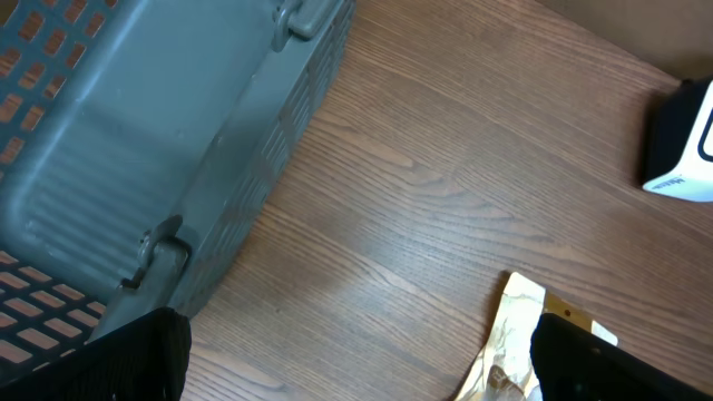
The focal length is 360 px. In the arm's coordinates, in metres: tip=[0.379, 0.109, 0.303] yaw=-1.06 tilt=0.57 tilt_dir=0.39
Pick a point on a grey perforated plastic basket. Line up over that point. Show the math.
Grey perforated plastic basket: pixel (162, 93)
Going straight down, the gripper lands at: (334, 261)
Gap right in the image: about -0.191 m
Gap up in the image: about 0.180 m
Image right, in the arm's axes = (cos(yaw), sin(yaw)) = (cos(-1.06), sin(-1.06)) = (0.489, -0.872)
Image up, in the arm's axes = (-sin(yaw), cos(yaw)) = (0.872, 0.489)
Move = gap right * image right + gap up * image up = -0.191 * (0.489, -0.872) + 0.180 * (0.872, 0.489) = (0.064, 0.255) m
Target = tip + move = (0.379, 0.109) + (0.064, 0.255) = (0.443, 0.364) m
Length of the move = sqrt(0.064^2 + 0.255^2) = 0.263 m
Lined up before moving (within 0.02 m)? 0.263 >= 0.02, so no
